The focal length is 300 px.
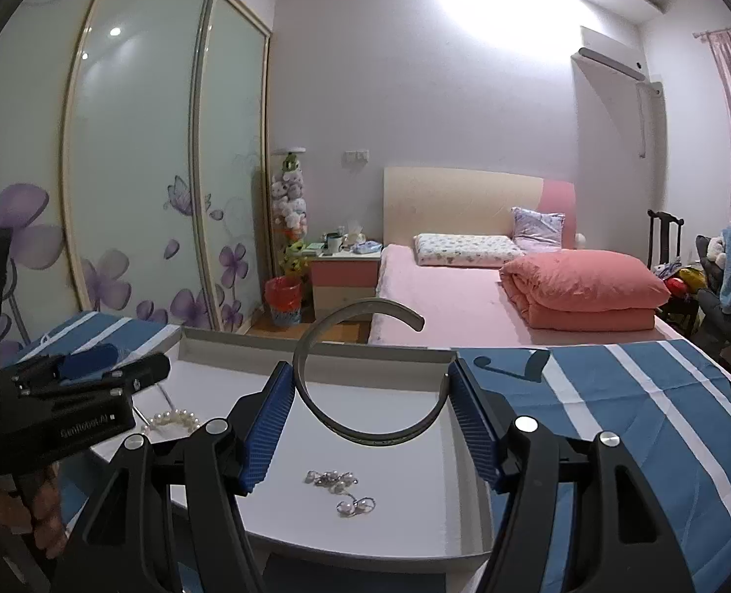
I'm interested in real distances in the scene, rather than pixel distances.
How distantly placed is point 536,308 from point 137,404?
45.28 inches

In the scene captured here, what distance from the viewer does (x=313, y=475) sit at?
0.187 metres

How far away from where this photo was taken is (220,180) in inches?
59.23

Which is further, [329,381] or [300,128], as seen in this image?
[300,128]

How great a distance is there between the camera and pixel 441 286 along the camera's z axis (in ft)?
4.600

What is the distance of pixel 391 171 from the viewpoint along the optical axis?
1.958 meters

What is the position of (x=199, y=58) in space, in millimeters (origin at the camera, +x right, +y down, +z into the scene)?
(-878, -1226, 1030)

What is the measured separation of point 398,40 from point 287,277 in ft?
6.431

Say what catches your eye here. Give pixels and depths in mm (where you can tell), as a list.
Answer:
- tray (235, 344): 322 mm
- pink bed (445, 304): 1224 mm
- grey open cuff bangle (367, 432)
- pearl bracelet (173, 419)

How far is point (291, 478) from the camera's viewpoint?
0.187 m

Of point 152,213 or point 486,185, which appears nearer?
point 152,213

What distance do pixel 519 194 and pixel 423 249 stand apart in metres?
0.889

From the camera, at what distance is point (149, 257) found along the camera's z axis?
1.052 meters

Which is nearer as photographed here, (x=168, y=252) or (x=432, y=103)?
(x=168, y=252)

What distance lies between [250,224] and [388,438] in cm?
207.4

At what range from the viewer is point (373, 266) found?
1.875m

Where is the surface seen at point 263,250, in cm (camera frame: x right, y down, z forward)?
(-76.6, -34.0, 217.7)

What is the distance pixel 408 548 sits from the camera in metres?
0.134
